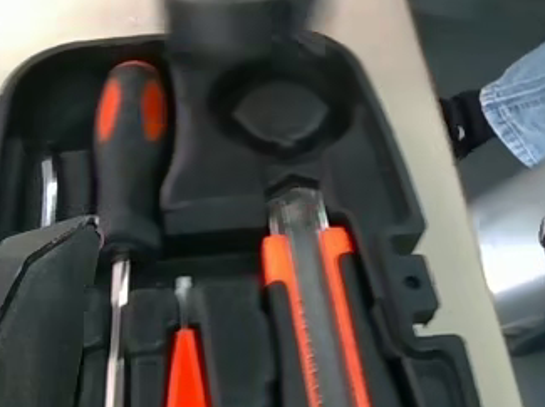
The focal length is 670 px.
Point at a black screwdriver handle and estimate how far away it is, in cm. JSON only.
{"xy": [131, 111], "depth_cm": 24.1}
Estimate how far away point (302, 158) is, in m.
0.238
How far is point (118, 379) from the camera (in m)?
0.188
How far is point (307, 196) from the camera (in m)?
0.230
